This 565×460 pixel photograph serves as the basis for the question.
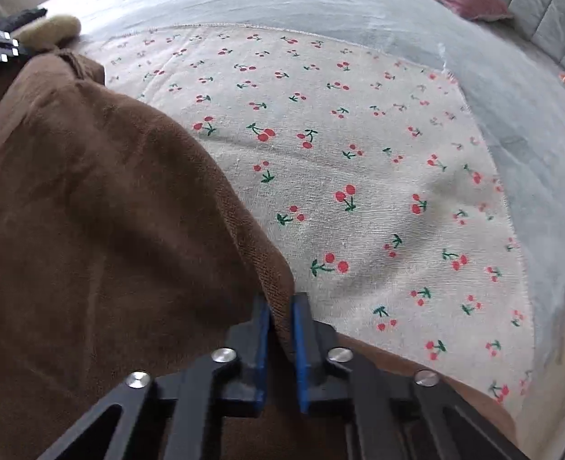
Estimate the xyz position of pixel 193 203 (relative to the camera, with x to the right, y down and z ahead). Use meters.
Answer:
(-0.041, -0.012, 0.124)

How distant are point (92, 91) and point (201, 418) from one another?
17.9 centimetres

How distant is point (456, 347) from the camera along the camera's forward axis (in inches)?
4.52

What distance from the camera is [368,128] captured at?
0.183 metres

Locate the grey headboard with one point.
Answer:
(555, 1)

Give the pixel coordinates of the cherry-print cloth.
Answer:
(350, 165)

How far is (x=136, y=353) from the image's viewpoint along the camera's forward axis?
0.325 ft

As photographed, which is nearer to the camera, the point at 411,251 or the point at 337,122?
the point at 411,251

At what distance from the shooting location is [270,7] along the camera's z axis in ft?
0.958

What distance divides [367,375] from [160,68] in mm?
261

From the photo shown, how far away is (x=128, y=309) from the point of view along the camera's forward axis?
0.346 ft

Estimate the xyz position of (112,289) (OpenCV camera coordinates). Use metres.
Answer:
(-0.076, 0.027, 0.107)

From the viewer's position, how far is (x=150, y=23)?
0.257 metres

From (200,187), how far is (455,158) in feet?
0.601

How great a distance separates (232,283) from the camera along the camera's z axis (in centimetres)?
11.8

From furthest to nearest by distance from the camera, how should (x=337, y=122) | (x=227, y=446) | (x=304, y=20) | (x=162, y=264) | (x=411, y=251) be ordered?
(x=304, y=20)
(x=337, y=122)
(x=411, y=251)
(x=162, y=264)
(x=227, y=446)

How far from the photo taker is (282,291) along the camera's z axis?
4.26 inches

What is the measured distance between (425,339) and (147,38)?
0.370 meters

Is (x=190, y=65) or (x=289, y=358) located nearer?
(x=289, y=358)
